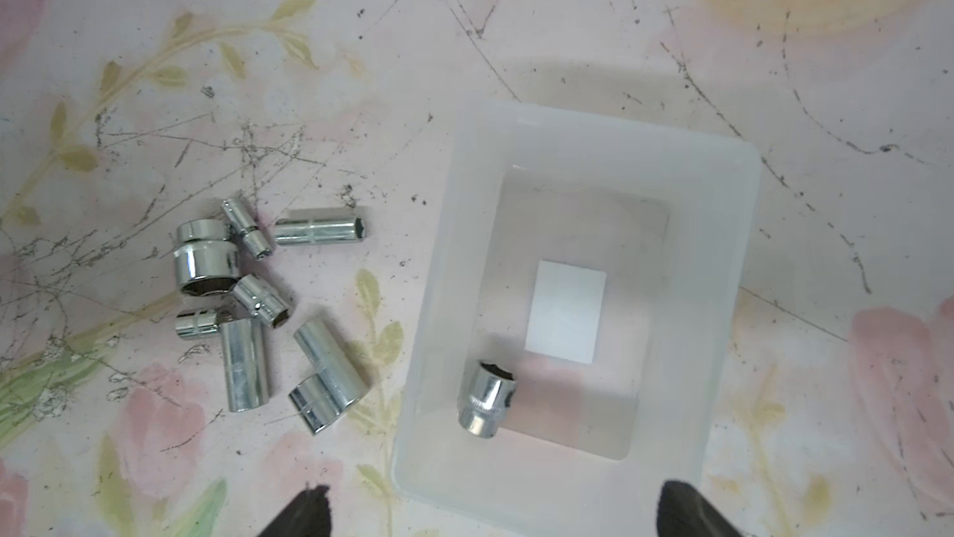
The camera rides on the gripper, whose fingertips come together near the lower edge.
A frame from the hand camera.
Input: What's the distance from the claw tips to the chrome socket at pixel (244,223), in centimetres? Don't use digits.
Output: Twenty-two centimetres
